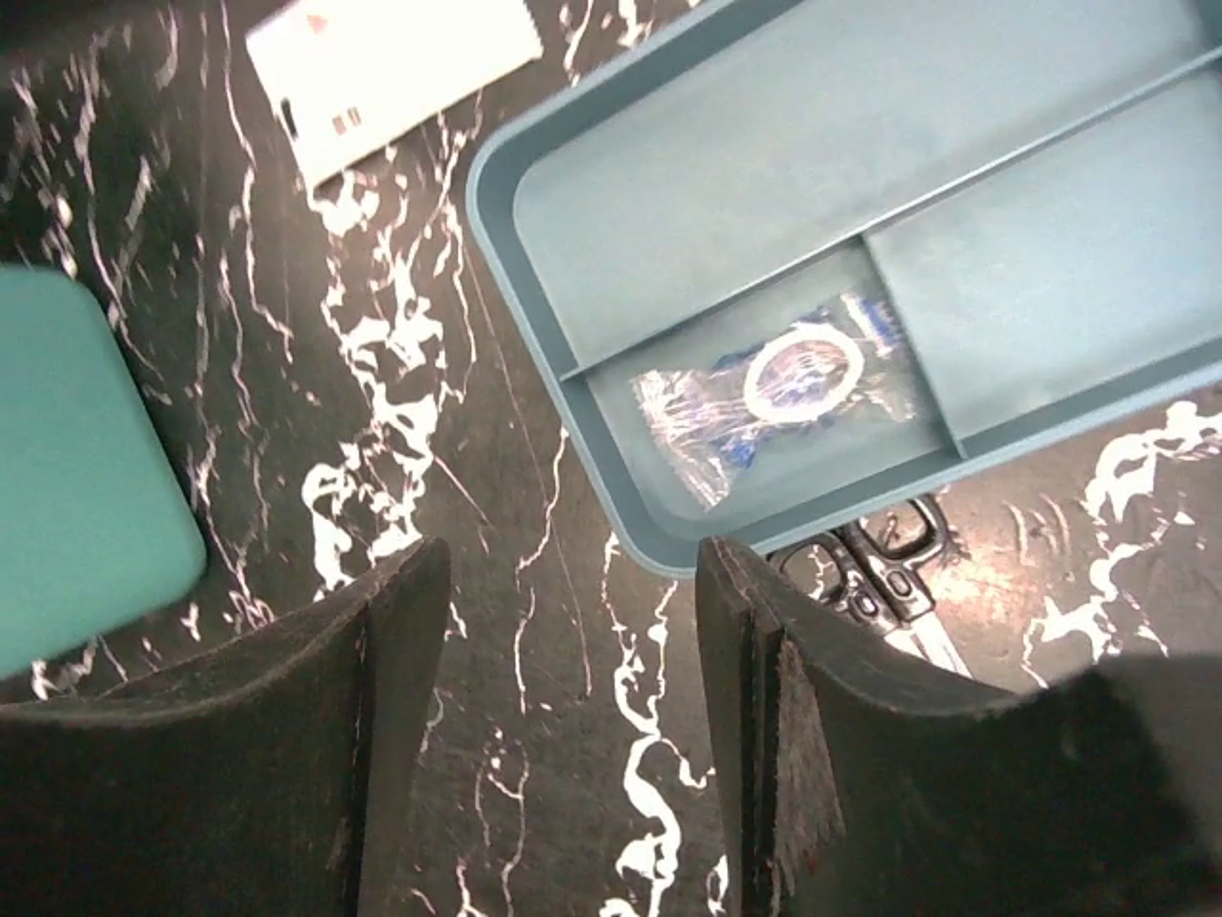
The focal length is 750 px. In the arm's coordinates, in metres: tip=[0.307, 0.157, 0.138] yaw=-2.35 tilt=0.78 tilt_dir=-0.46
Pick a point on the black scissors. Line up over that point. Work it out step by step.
Black scissors: at (881, 593)
Going straight down, the gripper lands at: (681, 464)
Gap right in the picture ≈ 0.068 m
Gap up in the picture ≈ -0.042 m
Picture right, in the arm's axes = (cos(yaw), sin(yaw)) = (cos(-2.35), sin(-2.35)) = (-0.703, -0.711)
Picture up, in the arm's axes = (-sin(yaw), cos(yaw)) = (0.711, -0.703)
Move = gap right × picture right + gap up × picture up = 0.068 × (-0.703, -0.711) + (-0.042) × (0.711, -0.703) = (-0.078, -0.019) m
Goal = tip + move = (0.307, 0.157) + (-0.078, -0.019) = (0.229, 0.138) m
Distance to move = √((-0.078)² + (-0.019)²) = 0.080 m
Lined up before moving (within 0.02 m)? 0.080 ≥ 0.02, so no
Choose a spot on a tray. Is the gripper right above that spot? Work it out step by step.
Tray: at (1003, 167)
Going straight down, the gripper lands at: (681, 464)
Gap right in the picture ≈ 0.095 m
Gap up in the picture ≈ 0.094 m
Picture right, in the arm's axes = (cos(yaw), sin(yaw)) = (cos(-2.35), sin(-2.35)) = (-0.703, -0.711)
Picture up, in the arm's axes = (-sin(yaw), cos(yaw)) = (0.711, -0.703)
Move = gap right × picture right + gap up × picture up = 0.095 × (-0.703, -0.711) + 0.094 × (0.711, -0.703) = (0.000, -0.134) m
Goal = tip + move = (0.307, 0.157) + (0.000, -0.134) = (0.307, 0.023) m
Distance to move = √(0.000² + (-0.134)²) = 0.134 m
Lined up (within 0.02 m)? 0.134 ≥ 0.02, so no
